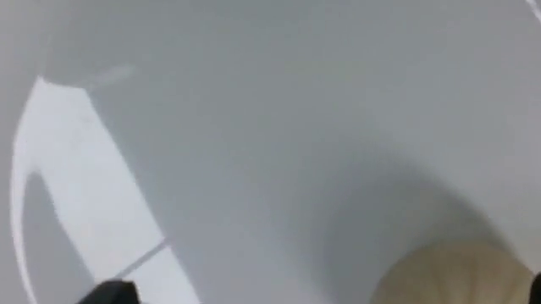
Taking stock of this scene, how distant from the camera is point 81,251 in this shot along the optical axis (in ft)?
0.913

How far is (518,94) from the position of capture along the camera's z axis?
0.707 feet

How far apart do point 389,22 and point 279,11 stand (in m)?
0.037

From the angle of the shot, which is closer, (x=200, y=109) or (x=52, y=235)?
(x=200, y=109)

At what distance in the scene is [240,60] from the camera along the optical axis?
25.1cm

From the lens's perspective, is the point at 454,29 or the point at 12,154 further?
the point at 12,154

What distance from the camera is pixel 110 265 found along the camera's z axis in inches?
10.78

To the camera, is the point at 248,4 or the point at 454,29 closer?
the point at 454,29

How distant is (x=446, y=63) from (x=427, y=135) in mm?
22

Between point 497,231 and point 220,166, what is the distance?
9.1 cm

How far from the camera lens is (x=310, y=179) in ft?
0.800

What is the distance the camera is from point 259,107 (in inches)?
9.82

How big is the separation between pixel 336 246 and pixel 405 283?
4.1 centimetres

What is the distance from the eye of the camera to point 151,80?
0.264 m

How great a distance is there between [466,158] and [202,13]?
0.099 m

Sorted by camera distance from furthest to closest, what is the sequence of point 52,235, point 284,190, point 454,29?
point 52,235 > point 284,190 > point 454,29

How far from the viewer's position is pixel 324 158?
24.2cm

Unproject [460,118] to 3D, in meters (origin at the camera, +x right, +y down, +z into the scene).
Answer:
(0.056, -0.010, 0.224)

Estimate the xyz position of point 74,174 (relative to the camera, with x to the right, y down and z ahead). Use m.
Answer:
(-0.070, 0.008, 0.278)

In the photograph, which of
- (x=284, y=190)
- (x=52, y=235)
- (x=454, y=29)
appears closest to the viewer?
(x=454, y=29)

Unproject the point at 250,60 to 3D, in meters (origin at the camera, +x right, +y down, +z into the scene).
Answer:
(-0.007, -0.030, 0.250)

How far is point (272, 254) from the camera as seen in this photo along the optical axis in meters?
0.250
